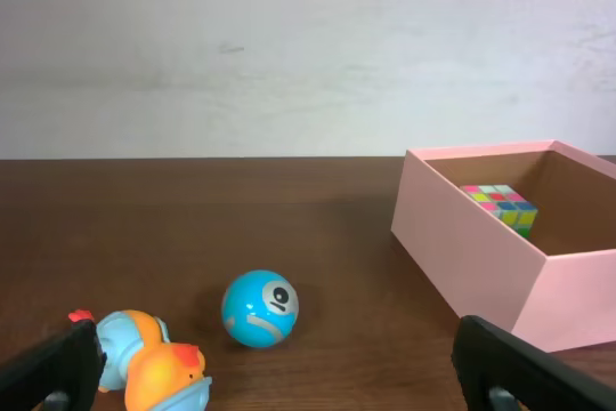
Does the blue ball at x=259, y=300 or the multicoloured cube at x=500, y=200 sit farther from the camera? The multicoloured cube
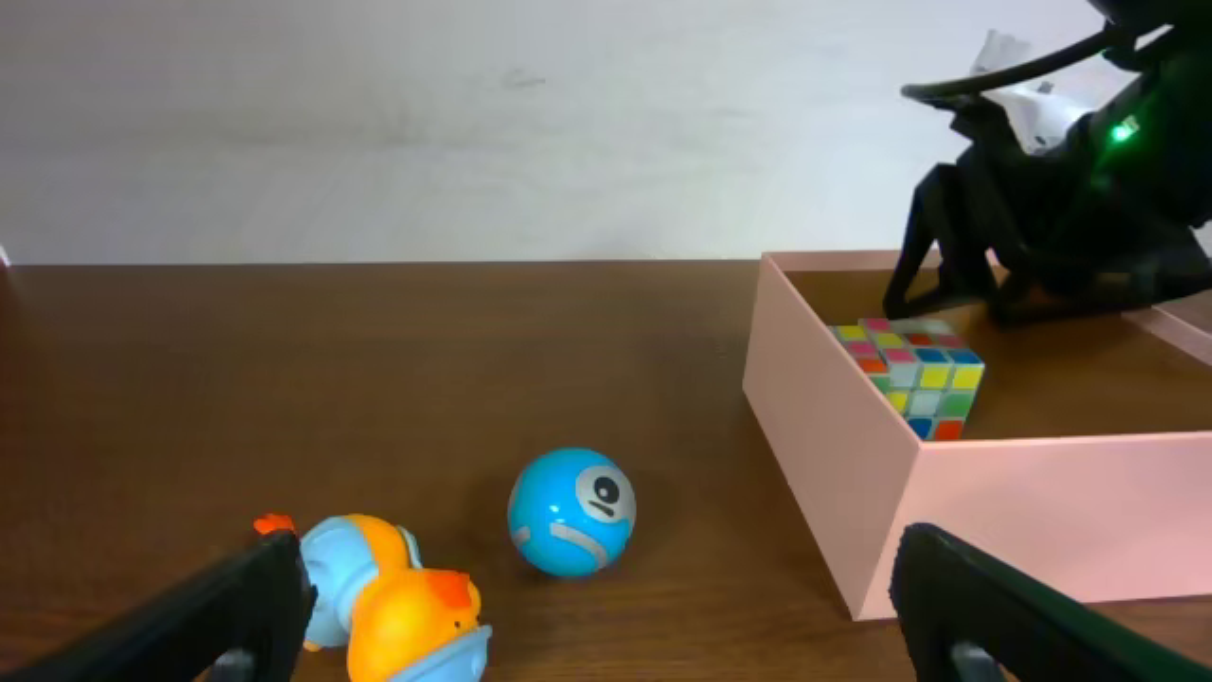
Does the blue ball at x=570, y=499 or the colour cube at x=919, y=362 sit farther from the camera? The colour cube
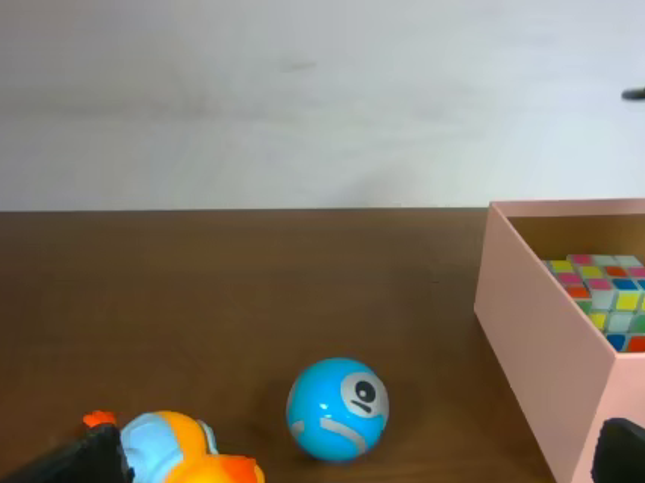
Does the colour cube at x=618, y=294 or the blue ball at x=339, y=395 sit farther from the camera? The colour cube
